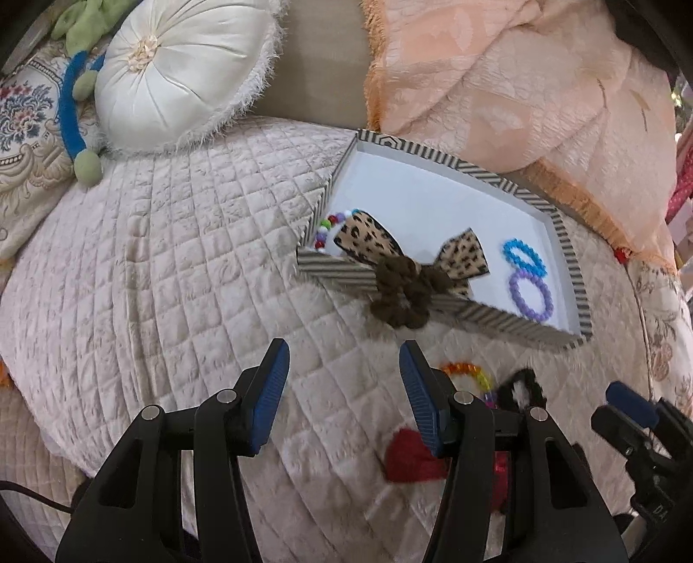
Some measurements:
what is distance of the quilted cover @ (173,260) to the camera
Report lengths in cm. Leave out the unit.
=> 22.8
Tell me the distance from the camera to the surface at (112,285). Report lengths in cm. Leave out the unit.
=> 19.8
If you stretched a string from the quilted cover @ (173,260) straight to the striped tray @ (435,155), how long would it be in cm? Leave out the unit.
=> 35.0
Is the striped tray @ (435,155) nearer the camera than the surface at (387,131), or is it the reverse?
=> striped tray @ (435,155)
Estimate depth: the surface at (222,268). Report lengths in cm. Leave out the unit.
=> 23.1
Say whether the surface at (281,148) is located less than 20 cm from the camera that shot this. True or false?
=> false
Along the viewing direction, how far away is the surface at (247,327) in cm? Leave out the unit.
=> 20.4
Tell me the distance from the camera to the surface at (130,168). Report lengths in cm. Leave out the unit.
=> 30.1
